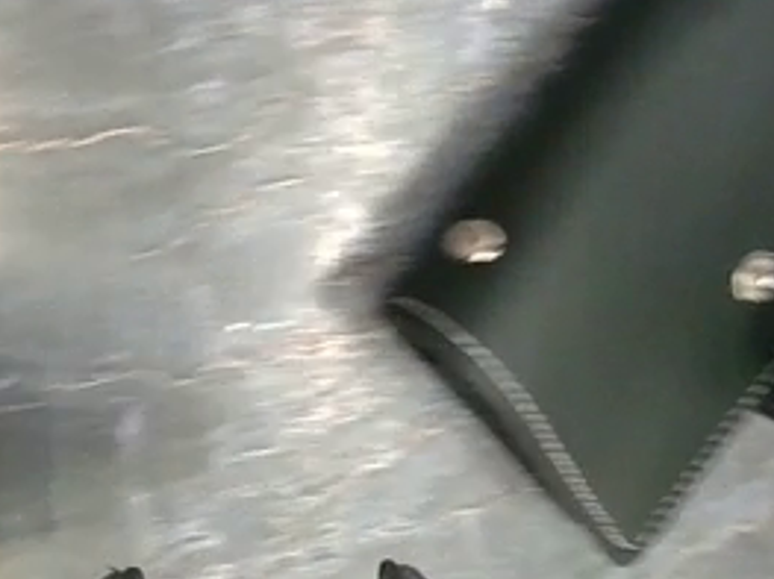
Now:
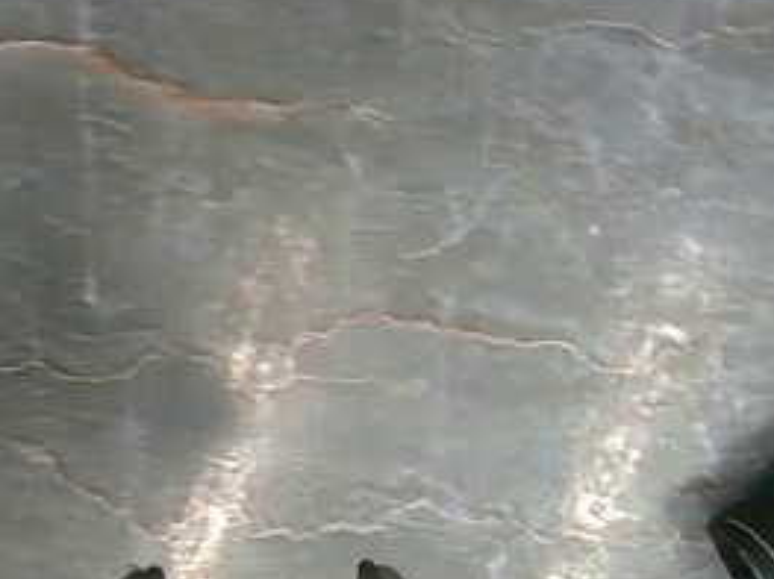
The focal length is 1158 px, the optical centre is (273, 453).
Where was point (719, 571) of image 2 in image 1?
[403, 359]
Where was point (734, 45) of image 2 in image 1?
out of view
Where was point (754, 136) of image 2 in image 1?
out of view
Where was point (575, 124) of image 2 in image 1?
out of view
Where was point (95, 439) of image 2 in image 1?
out of view
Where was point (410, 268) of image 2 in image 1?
out of view
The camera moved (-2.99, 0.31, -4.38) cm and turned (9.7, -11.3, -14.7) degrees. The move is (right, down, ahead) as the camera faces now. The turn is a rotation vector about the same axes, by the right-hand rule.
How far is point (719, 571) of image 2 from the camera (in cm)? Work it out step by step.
In image 1: (403, 359)
Lens distortion: small
With the camera's turn undone = (403, 359) rotated by (-9.7, 11.3, 14.7) degrees = (637, 622)
Shift in x = 637 − 719 = -82 px
Pixels from centre = 637 − 273 = 364 px
Depth = (focal length × move right − pixels from centre × move ahead) ÷ shift = (1158 × (-2.99) − 364 × (-4.38)) ÷ (-82) = (-3462.42 − (-1594.32)) ÷ (-82) = -1868.1 ÷ (-82) = 22.8 cm
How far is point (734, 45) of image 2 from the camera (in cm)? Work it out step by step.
In image 1: out of view, so can't triangulate
Depth ≈ 18.5 cm
